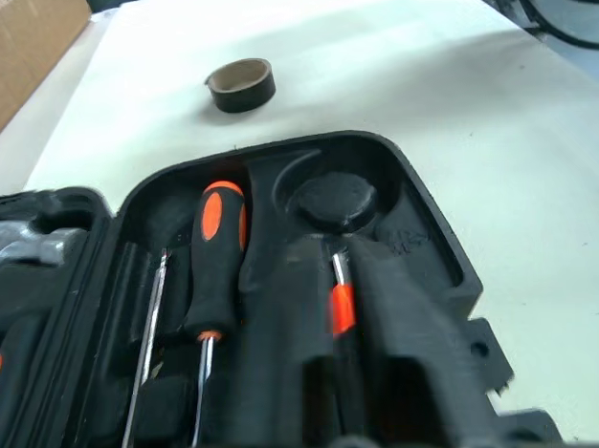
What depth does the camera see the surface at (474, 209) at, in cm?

18cm.

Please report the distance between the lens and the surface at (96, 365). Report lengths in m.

0.13m.

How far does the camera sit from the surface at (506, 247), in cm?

16cm.

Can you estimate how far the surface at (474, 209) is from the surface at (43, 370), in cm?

18cm.

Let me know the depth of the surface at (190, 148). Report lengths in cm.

26cm.

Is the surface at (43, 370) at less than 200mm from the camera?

Yep.

